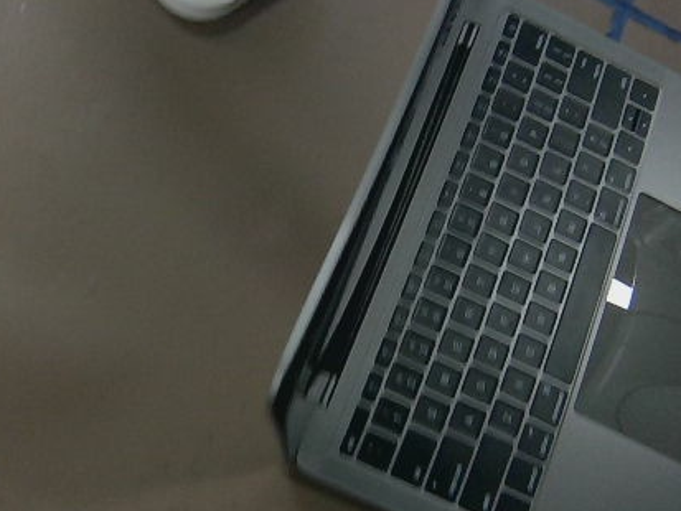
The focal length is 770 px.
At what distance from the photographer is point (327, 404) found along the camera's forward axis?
1.226 feet

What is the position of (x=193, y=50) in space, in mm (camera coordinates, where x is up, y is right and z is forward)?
(109, -78, 405)

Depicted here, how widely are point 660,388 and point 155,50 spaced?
32.4cm

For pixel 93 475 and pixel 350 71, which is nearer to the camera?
pixel 93 475

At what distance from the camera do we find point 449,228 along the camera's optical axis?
1.361 feet

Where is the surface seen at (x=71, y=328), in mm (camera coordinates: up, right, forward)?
(-35, -127, 352)

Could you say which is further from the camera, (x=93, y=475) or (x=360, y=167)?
(x=360, y=167)

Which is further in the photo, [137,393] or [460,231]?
[460,231]

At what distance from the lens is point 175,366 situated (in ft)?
1.185

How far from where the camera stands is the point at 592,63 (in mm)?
464

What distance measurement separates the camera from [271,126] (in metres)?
0.406

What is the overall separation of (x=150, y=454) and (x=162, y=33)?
217 mm

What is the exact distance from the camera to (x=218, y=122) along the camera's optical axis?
15.69 inches

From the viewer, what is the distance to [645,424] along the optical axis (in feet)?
1.374

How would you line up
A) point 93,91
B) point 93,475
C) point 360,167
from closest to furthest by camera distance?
1. point 93,475
2. point 93,91
3. point 360,167

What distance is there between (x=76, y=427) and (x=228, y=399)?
71mm

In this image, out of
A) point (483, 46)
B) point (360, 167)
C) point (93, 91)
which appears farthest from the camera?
point (483, 46)

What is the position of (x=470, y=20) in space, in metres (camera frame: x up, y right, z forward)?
(0.135, 0.074, 0.450)

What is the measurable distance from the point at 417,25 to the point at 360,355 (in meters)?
0.193

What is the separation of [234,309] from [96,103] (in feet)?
0.417

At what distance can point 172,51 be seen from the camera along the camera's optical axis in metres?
0.402

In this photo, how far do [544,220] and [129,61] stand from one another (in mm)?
239

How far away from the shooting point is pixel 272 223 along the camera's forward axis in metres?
0.392
